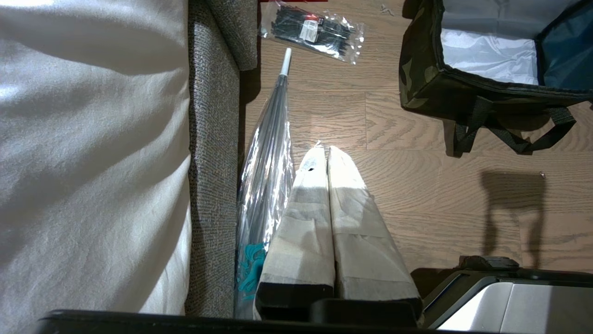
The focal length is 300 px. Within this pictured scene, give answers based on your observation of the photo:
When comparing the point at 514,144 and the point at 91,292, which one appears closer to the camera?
the point at 91,292

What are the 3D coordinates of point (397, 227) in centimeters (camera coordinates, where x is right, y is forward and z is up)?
(21.7, 63.5, -11.4)

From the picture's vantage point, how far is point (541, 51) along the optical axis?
0.643 m

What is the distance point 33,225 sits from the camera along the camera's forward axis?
0.142 meters

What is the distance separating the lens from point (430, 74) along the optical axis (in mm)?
537

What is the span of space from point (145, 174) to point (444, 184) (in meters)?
0.601

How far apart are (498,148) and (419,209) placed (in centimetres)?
22.3

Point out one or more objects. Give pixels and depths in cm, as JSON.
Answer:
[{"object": "bag", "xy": [431, 74], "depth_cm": 53.3}]

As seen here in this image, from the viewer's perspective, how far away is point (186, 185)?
1.021 ft

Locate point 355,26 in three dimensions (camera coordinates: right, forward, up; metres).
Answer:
(0.139, 0.686, 0.340)

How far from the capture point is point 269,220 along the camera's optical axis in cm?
57.5

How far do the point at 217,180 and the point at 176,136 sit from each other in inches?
5.08

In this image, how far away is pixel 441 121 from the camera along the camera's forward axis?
2.159 ft

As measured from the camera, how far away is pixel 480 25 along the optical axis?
25.55 inches

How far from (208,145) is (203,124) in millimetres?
29

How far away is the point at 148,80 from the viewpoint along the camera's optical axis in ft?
0.782

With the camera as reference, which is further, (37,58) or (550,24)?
(550,24)

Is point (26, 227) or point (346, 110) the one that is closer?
point (26, 227)
